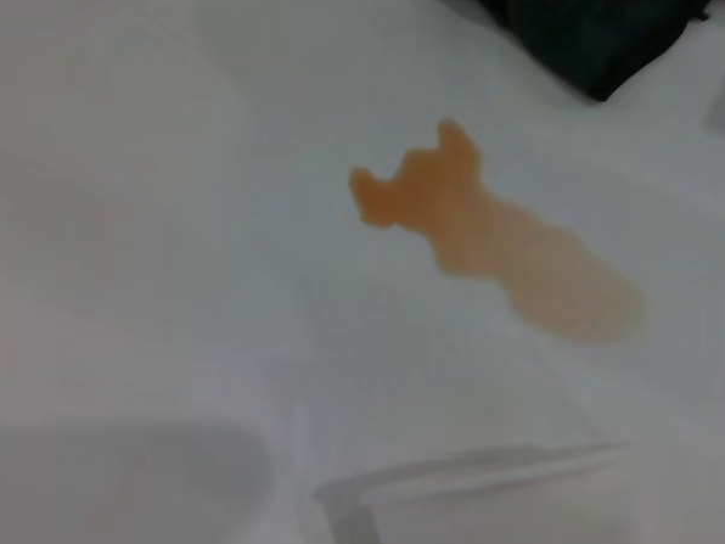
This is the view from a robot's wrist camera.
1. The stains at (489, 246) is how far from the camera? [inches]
11.1 in
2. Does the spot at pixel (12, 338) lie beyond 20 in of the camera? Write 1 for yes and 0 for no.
0
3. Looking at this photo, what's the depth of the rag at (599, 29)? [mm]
307 mm
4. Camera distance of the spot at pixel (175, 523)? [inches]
9.0 in
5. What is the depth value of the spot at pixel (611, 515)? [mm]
250 mm
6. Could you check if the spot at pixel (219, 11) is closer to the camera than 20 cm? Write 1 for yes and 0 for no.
0
